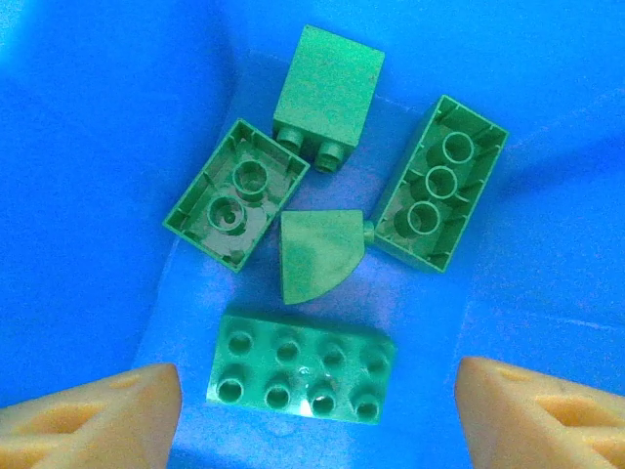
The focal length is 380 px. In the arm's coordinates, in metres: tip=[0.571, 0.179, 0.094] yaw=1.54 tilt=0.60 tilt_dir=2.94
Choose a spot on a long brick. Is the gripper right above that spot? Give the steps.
Long brick: at (304, 375)
Where the gripper would land: (303, 351)
Error right in the picture ≈ 0.000 m
Error up in the picture ≈ -0.009 m
Picture right, in the arm's axes = (cos(yaw), sin(yaw)) = (cos(1.54), sin(1.54)) = (0.031, 1.000)
Picture up, in the arm's axes = (-sin(yaw), cos(yaw)) = (-1.000, 0.031)
Move = error right × picture right + error up × picture up = 0.000 × (0.031, 1.000) + (-0.009) × (-1.000, 0.031) = (0.009, 0.000) m
New position = tip + move = (0.571, 0.179) + (0.009, 0.000) = (0.580, 0.179) m
Distance to move = √(0.009² + 0.000²) = 0.009 m
Lined up (within 0.02 m)? 0.009 < 0.02, so yes
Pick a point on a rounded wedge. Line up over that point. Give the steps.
Rounded wedge: at (317, 254)
Where the gripper would land: (303, 351)
Error right in the picture ≈ 0.004 m
Error up in the picture ≈ 0.033 m
Picture right, in the arm's axes = (cos(yaw), sin(yaw)) = (cos(1.54), sin(1.54)) = (0.031, 1.000)
Picture up, in the arm's axes = (-sin(yaw), cos(yaw)) = (-1.000, 0.031)
Move = error right × picture right + error up × picture up = 0.004 × (0.031, 1.000) + 0.033 × (-1.000, 0.031) = (-0.033, 0.005) m
New position = tip + move = (0.571, 0.179) + (-0.033, 0.005) = (0.538, 0.184) m
Distance to move = √((-0.033)² + 0.005²) = 0.033 m
Lined up before moving (within 0.02 m)? 0.033 ≥ 0.02, so no
